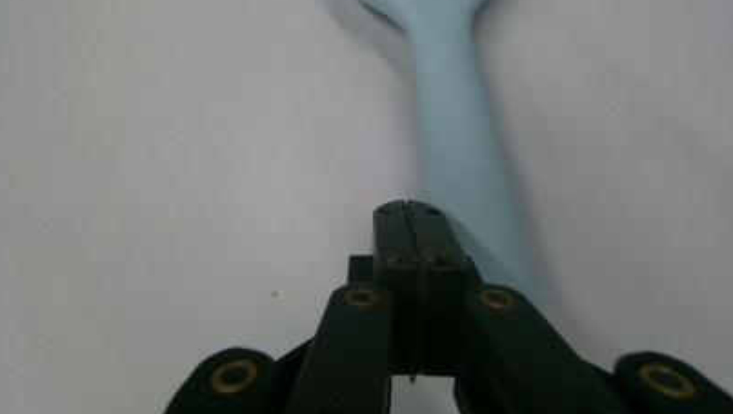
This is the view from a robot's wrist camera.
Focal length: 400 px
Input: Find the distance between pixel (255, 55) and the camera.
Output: 147 mm or so.
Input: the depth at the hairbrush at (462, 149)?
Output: Maybe 120 mm.
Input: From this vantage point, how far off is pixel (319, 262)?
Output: Close to 126 mm.
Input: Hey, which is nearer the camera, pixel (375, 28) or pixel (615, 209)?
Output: Pixel (615, 209), by the look of it.
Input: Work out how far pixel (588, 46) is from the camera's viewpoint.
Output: Around 134 mm.
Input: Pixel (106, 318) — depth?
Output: It's roughly 130 mm from the lens.
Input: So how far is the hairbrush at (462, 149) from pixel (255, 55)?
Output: roughly 85 mm
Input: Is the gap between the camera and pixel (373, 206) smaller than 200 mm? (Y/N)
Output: Y
